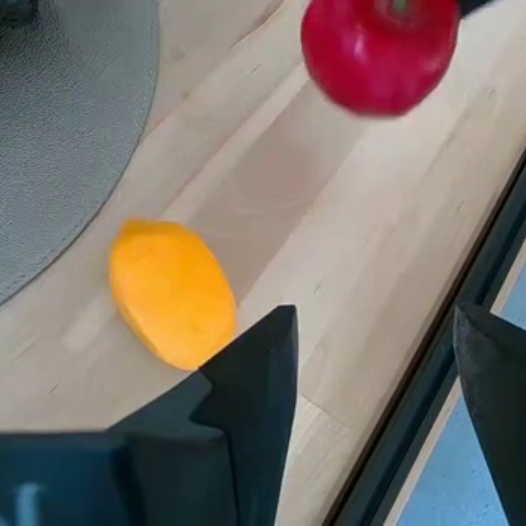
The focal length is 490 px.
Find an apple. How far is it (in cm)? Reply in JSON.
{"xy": [379, 45], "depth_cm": 19.3}
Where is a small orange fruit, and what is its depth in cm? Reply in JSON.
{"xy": [172, 291], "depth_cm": 21.4}
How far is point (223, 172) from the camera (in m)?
0.275
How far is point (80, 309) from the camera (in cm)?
23.6
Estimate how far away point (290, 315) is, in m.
0.102
